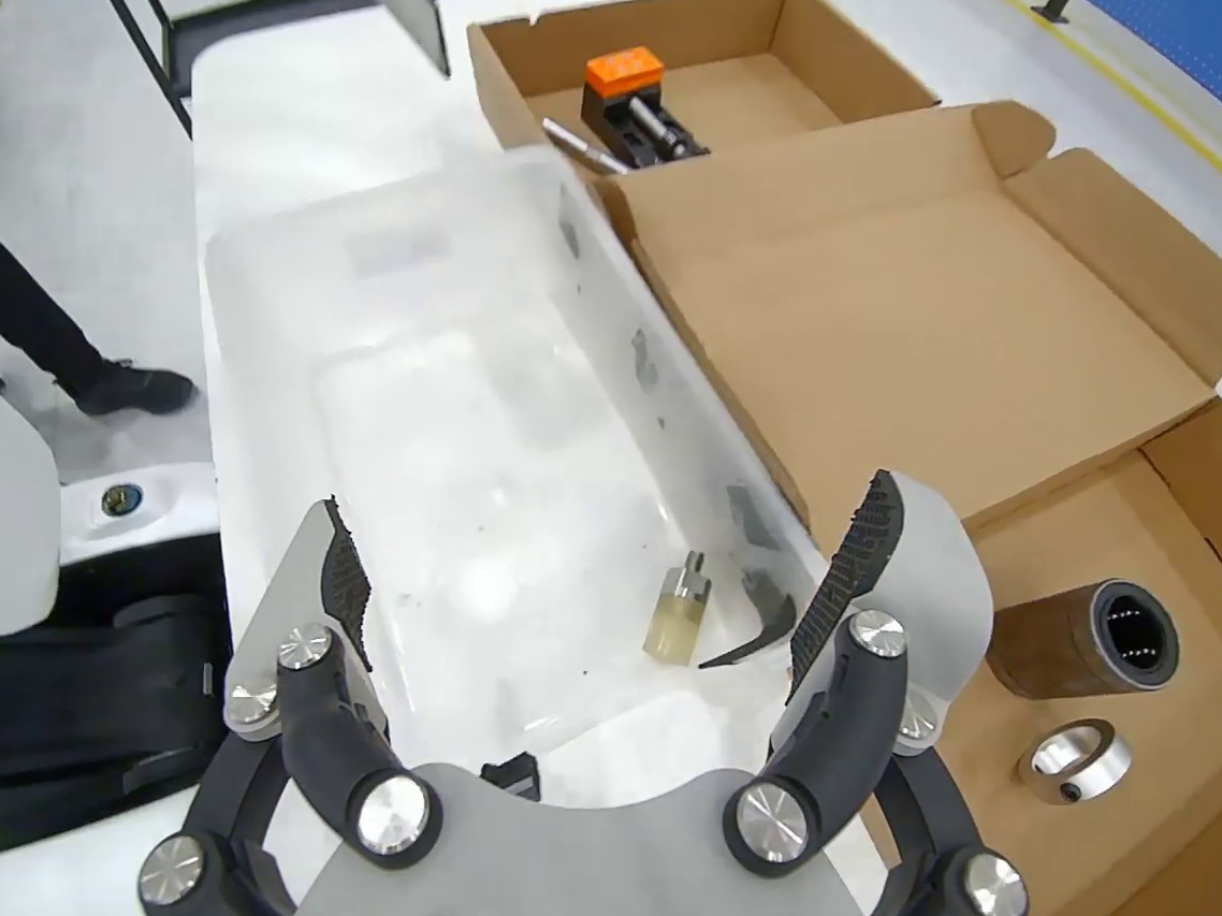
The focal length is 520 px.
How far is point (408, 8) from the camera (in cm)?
16.6
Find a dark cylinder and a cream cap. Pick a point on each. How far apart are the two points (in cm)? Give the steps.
Dark cylinder: at (1096, 633), depth: about 21.5 cm
Cream cap: at (679, 614), depth: about 26.2 cm
Gap in the image plane: about 18.5 cm
Depth gap = 26.2 - 21.5 = 4.7 cm
Total distance = sqrt(gap in the image plane^2 + depth gap^2) = sqrt(18.5^2 + 4.7^2) = 19.1 cm
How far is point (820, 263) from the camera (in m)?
0.324
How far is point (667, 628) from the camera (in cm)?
26.1
